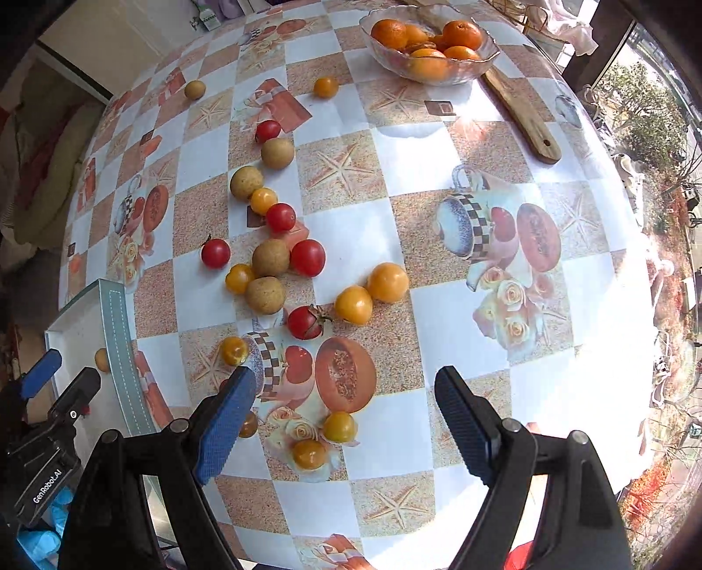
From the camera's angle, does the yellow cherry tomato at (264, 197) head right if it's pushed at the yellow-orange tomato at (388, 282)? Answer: Yes
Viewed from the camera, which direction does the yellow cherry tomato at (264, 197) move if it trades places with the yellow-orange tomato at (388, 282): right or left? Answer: Right
